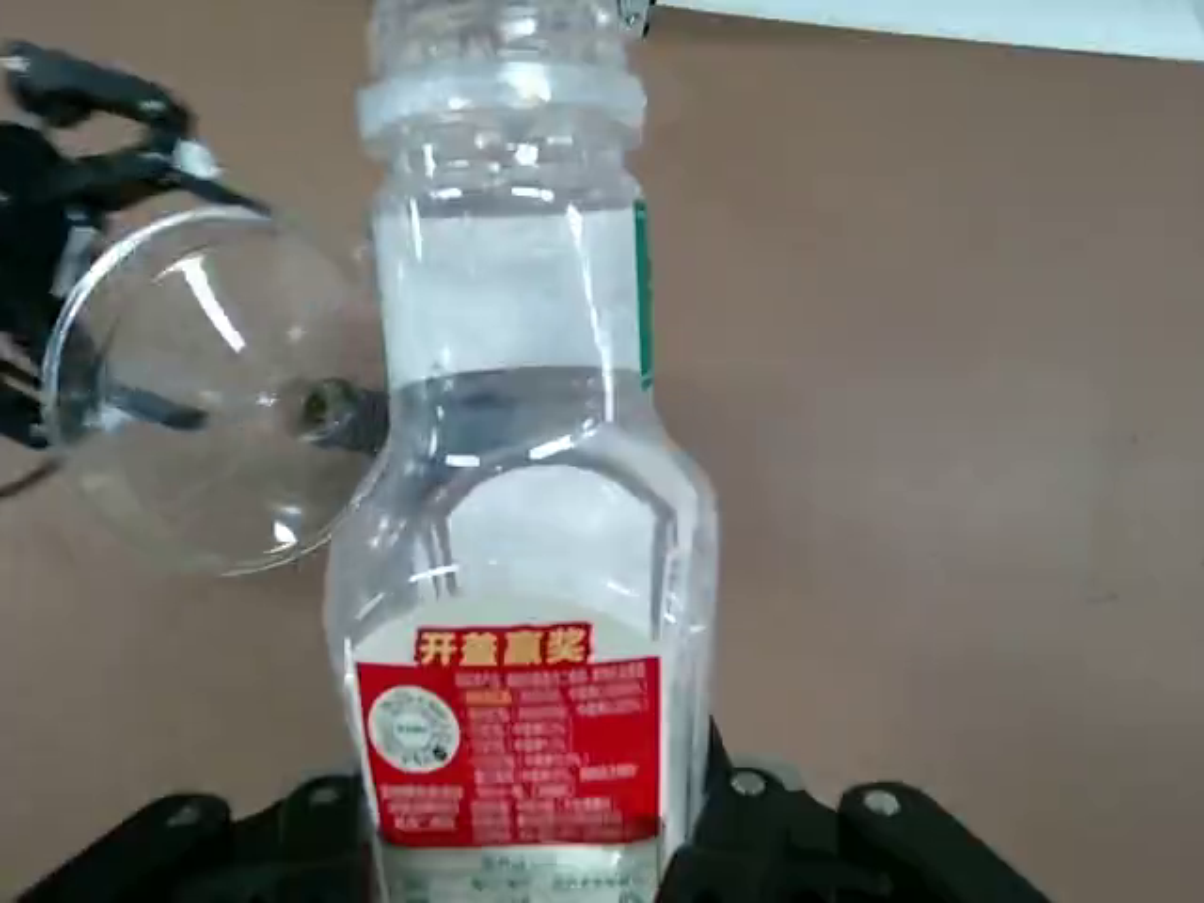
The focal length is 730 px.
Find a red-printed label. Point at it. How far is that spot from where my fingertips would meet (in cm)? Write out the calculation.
Where the fingertips would meet: pixel (564, 710), depth: about 15.6 cm
Red-printed label: pixel (508, 738), depth: about 9.6 cm
Ahead = object depth - fingertip depth = 9.6 - 15.6 = -6.0 cm
Right of the fingertips: about -0.4 cm
Down from the fingertips: about -1.7 cm
Distance = sqrt(ahead^2 + right^2 + down^2) = sqrt((-6.0)^2 + (-0.4)^2 + (-1.7)^2) = 6.2 cm
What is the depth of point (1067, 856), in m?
0.522
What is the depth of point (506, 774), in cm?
9.7
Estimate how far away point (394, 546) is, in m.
0.098
